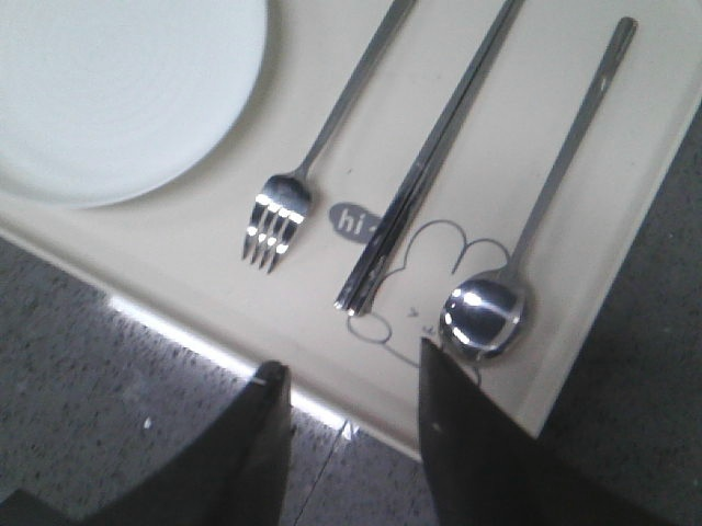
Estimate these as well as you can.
Point x=155, y=433 is at a depth of 26.0 cm.
How much farther point x=480, y=182 is than point x=510, y=464 from the camera: 18.8 cm.
From the look of it, point x=259, y=161 is 26.9 cm from the camera.
Measured in 3D, the distance from point x=510, y=464 to point x=655, y=212 is 22.3 cm.
In this image, the depth of point x=655, y=212 is roughly 25.4 cm.
The distance between the camera and point x=391, y=262 comes out to 26.0 cm.
Point x=687, y=186 sits 25.4 cm from the camera.
